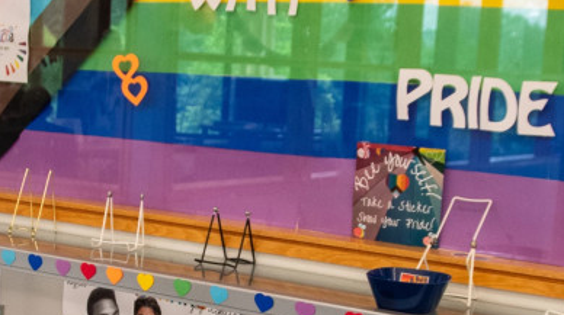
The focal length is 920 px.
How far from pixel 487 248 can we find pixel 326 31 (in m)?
0.65

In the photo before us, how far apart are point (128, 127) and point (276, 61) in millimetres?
499

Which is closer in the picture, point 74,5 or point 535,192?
point 535,192

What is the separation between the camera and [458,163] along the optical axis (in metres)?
2.14

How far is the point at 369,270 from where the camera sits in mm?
2108

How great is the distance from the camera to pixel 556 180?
2.05 meters

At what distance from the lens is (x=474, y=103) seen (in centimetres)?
211

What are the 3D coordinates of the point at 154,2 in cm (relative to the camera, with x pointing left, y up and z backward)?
(35, 43, -249)

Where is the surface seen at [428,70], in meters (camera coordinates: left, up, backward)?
(-0.34, 0.20, -2.16)

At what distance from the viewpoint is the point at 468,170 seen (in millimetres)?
2136

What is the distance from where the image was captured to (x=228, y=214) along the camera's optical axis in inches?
95.2

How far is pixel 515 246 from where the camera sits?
2098 millimetres

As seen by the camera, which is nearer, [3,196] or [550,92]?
[550,92]

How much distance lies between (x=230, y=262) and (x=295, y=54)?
1.82 ft

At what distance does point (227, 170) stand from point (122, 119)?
37 centimetres

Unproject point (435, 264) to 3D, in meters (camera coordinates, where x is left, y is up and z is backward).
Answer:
(-0.35, -0.25, -2.16)

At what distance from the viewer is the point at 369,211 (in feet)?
7.32

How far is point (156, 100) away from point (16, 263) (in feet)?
1.88

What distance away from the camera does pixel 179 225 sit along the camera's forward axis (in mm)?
2457

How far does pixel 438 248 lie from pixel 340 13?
0.61m
